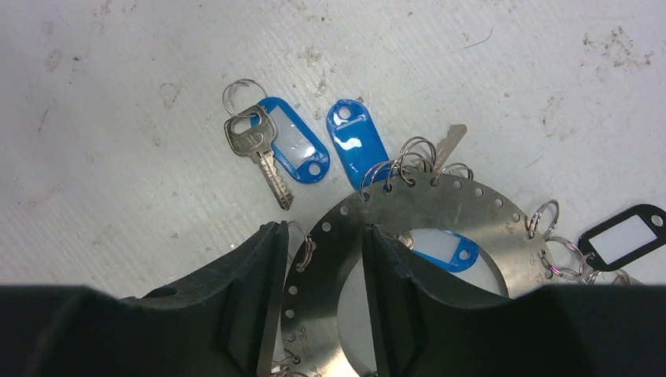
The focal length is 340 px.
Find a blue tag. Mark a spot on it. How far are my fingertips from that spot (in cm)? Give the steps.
Where the fingertips would meet: pixel (323, 229), depth ≈ 14.9 cm
Blue tag: pixel (353, 131), depth ≈ 17.0 cm
Forward = object depth − fingertip depth = 17.0 − 14.9 = 2.1 cm
Right of the fingertips ≈ 1.4 cm
Down from the fingertips ≈ -4.6 cm
Straight-line distance = √(forward² + right² + down²) = √(2.1² + 1.4² + (-4.6)²) = 5.2 cm
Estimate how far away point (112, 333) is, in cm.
3.6
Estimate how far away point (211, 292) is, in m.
0.07
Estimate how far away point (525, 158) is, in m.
0.17
